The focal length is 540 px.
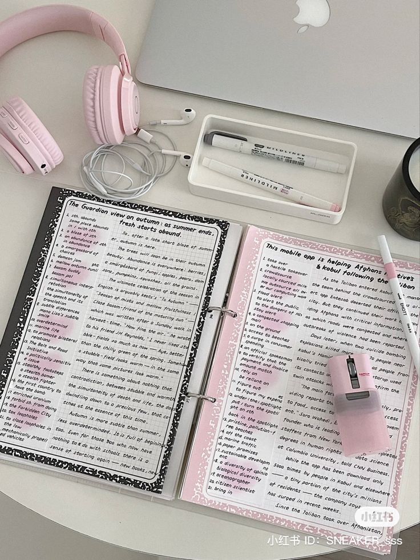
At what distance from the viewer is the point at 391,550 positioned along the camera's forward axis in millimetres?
601

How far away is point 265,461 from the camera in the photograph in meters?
0.62

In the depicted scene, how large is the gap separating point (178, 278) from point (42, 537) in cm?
45

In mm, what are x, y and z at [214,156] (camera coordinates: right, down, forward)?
(6, -167, 730)

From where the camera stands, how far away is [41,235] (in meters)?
0.71

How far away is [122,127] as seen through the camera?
71 cm

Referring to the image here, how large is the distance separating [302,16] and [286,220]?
0.29 m

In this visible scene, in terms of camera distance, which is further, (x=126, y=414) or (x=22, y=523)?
(x=22, y=523)

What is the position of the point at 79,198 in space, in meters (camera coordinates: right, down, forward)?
(-0.18, -0.11, 0.72)

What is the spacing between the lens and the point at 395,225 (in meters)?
0.68

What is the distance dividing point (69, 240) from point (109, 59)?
278 mm

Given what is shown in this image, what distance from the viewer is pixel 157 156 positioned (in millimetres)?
736

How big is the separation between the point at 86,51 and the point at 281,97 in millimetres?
292

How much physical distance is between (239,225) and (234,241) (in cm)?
2

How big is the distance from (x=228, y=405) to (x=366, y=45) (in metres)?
0.51

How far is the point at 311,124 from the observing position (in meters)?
0.74

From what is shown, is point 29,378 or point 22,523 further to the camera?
point 22,523

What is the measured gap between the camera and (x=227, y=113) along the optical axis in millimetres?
748

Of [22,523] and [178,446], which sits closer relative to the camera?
[178,446]

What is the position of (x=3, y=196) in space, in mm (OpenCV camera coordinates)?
(-278, -113, 727)

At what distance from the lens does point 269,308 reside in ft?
2.21
